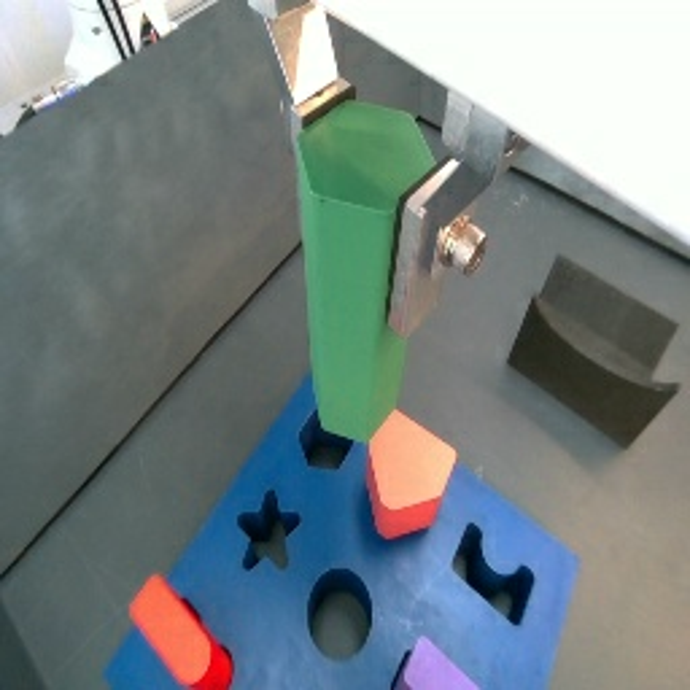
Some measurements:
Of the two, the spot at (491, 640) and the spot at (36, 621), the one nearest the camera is the spot at (491, 640).
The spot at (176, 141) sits 420 mm from the camera.
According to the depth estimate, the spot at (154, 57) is 410 mm from the camera.
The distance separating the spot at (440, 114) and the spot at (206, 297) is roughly 397 mm.
